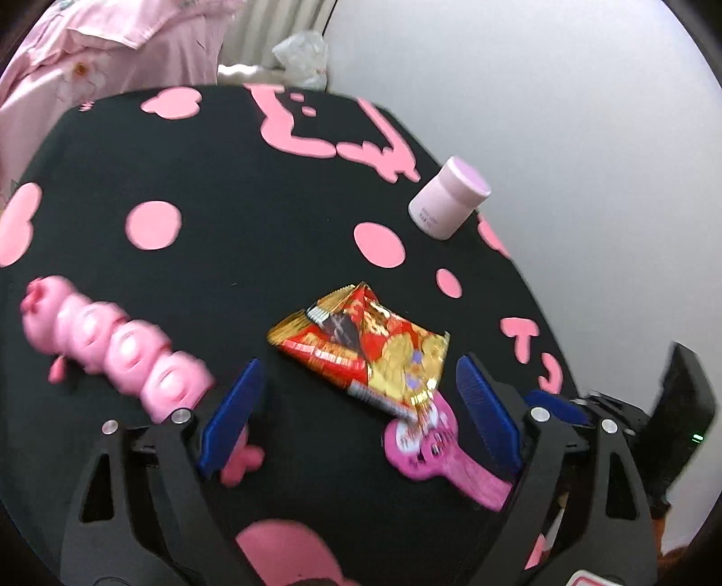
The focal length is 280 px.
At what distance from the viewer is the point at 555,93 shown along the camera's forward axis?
40.2 cm

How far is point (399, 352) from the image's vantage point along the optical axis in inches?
5.53

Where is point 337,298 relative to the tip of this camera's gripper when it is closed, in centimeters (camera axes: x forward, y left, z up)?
(2.3, 1.1, 2.9)

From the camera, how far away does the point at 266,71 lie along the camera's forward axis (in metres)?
1.47

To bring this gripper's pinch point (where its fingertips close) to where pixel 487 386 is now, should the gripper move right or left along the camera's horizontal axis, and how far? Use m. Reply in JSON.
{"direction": "right", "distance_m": 0.047}

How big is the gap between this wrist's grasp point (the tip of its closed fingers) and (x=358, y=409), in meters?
0.03

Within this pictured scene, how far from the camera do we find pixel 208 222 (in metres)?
0.16

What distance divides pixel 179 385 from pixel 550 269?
27.78 inches

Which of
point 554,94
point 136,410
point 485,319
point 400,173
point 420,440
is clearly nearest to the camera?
point 136,410

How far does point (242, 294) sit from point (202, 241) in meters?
0.04

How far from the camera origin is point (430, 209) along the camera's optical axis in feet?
0.79

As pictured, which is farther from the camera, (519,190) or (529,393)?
(519,190)

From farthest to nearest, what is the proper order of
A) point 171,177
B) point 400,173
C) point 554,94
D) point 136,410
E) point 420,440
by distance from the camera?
1. point 554,94
2. point 400,173
3. point 171,177
4. point 420,440
5. point 136,410

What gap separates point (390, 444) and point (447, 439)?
0.130 feet

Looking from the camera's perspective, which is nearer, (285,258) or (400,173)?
(285,258)

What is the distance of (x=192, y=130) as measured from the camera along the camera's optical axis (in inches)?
7.83

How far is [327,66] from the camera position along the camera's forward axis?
4.554 feet

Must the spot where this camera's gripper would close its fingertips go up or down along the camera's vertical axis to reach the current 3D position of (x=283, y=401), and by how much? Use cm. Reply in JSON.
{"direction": "down", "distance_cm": 2.2}

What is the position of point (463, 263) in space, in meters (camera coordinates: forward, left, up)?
(0.256, -0.102, 0.024)

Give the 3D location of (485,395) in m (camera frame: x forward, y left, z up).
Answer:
(0.085, -0.045, -0.038)

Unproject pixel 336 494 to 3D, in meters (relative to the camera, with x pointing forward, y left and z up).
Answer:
(0.110, 0.010, -0.103)

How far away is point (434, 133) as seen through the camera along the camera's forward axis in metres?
0.81

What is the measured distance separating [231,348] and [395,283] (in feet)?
0.40

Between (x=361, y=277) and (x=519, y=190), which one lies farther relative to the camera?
(x=519, y=190)

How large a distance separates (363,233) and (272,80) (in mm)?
1872

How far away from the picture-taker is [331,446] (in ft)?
0.41

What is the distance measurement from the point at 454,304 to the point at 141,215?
0.808 feet
